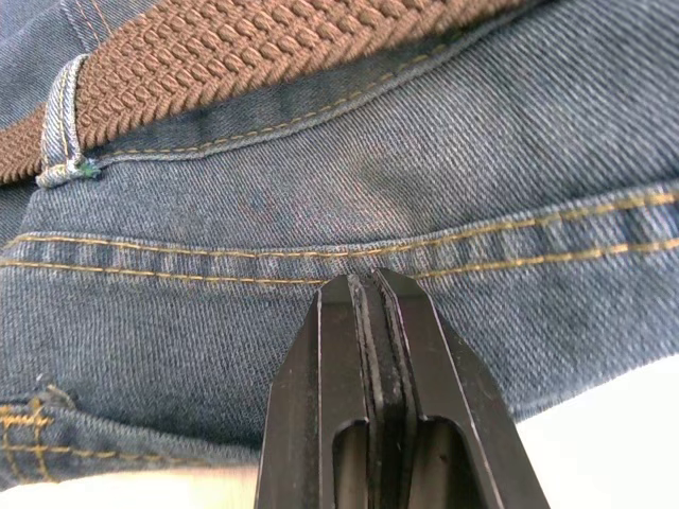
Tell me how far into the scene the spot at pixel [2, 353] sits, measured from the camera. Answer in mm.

About 105 mm.

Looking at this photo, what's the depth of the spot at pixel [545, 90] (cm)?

About 7.9 cm.

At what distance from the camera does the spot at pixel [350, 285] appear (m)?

About 0.082 m.

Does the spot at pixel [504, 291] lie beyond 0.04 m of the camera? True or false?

True.

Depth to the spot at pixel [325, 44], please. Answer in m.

About 0.090 m.

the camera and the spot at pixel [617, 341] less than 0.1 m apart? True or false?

True.

